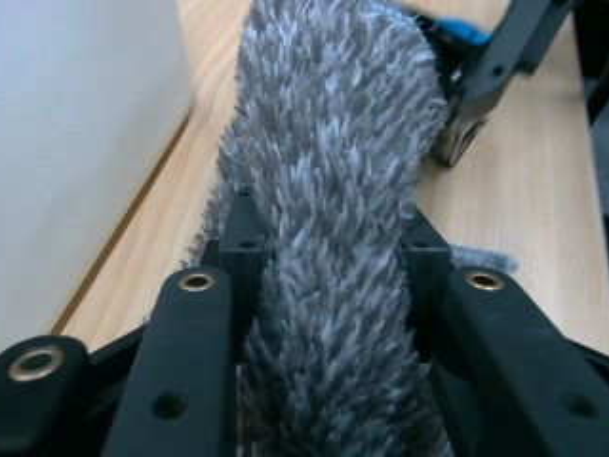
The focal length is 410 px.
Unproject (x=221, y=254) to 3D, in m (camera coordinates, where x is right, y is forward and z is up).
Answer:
(-0.016, 0.079, -0.005)

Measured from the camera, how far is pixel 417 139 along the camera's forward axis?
88 mm

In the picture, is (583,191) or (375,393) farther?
(583,191)

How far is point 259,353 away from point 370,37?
71 millimetres

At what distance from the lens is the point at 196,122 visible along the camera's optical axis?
0.265 meters

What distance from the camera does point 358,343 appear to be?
2.93 inches

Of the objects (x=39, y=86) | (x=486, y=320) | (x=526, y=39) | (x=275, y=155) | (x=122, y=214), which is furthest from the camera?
(x=122, y=214)

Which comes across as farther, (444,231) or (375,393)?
(444,231)

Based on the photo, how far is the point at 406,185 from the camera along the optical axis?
86 millimetres

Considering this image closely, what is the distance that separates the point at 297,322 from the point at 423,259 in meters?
0.027

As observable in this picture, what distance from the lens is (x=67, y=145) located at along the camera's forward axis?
0.164 meters

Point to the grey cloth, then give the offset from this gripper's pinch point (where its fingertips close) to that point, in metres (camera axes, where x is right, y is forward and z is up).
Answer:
(332,219), offset (0.000, -0.032, 0.004)

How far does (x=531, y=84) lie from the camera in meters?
0.282

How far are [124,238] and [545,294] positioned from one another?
8.15 inches

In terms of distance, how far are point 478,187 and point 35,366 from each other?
22.2cm

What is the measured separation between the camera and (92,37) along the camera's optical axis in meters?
0.165

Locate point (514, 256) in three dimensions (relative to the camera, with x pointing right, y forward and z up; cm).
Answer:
(10.2, 20.4, -1.3)

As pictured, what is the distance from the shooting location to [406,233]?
3.40 inches
